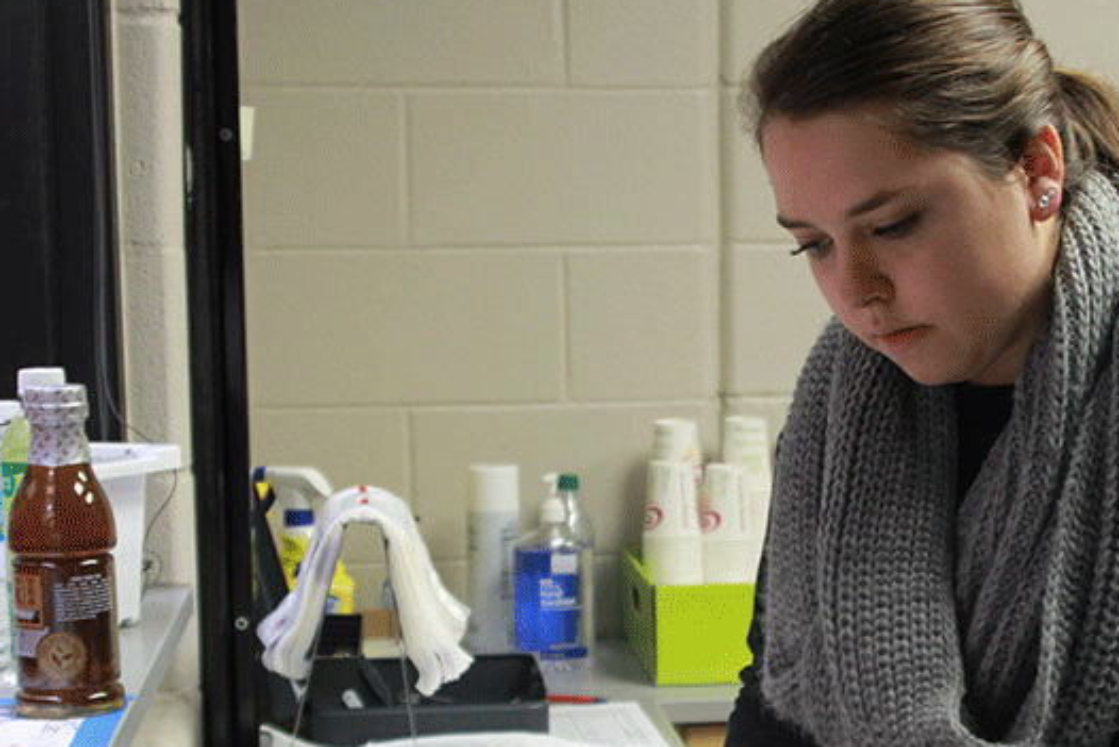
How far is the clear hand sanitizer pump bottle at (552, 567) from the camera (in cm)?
276.8
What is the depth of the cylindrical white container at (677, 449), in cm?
280.9
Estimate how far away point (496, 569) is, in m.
2.81
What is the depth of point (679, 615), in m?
2.64
